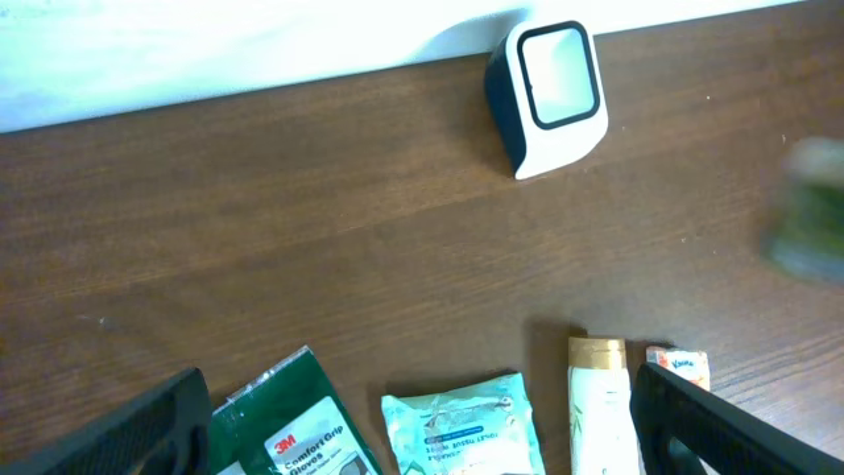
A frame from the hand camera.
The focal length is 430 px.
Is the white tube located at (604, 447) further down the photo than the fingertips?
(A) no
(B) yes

(B) yes

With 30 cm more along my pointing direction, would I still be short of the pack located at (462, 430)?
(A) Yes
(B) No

(B) No

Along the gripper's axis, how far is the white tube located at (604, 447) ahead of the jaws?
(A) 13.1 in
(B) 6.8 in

(B) 6.8 in

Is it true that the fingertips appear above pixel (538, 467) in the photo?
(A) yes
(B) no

(A) yes

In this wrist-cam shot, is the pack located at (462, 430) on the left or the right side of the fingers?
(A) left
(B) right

(B) right

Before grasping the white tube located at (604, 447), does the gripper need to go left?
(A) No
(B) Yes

(A) No

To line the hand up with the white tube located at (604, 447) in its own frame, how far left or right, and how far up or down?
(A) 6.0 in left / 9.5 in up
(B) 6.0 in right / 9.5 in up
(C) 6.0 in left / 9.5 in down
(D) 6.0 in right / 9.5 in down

(D) 6.0 in right / 9.5 in down

